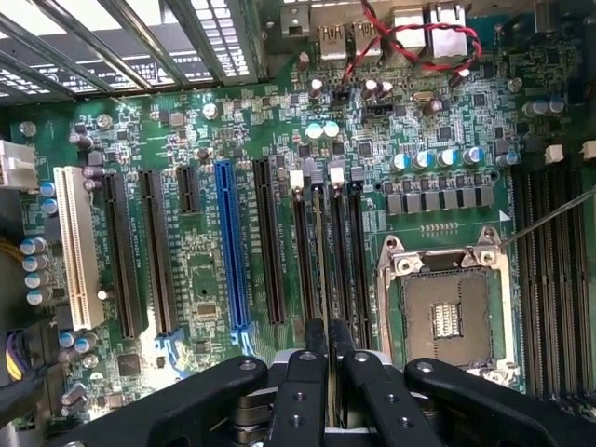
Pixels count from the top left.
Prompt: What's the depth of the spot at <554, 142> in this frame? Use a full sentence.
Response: From where the picture was taken, the spot at <554, 142> is about 8.0 inches away.

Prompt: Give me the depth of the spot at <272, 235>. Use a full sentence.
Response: The camera is separated from the spot at <272, 235> by 8.0 inches.

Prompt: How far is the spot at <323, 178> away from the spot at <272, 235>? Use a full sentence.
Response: Measured in 3D, the distance from the spot at <323, 178> to the spot at <272, 235> is 1.7 inches.

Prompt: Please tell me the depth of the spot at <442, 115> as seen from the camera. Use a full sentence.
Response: Relative to the camera, the spot at <442, 115> sits at a depth of 8.1 inches.

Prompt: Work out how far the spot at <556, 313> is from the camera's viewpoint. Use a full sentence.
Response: The distance between the lens and the spot at <556, 313> is 8.4 inches.

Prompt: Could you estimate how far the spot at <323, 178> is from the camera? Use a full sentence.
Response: From the look of it, the spot at <323, 178> is 8.0 inches from the camera.

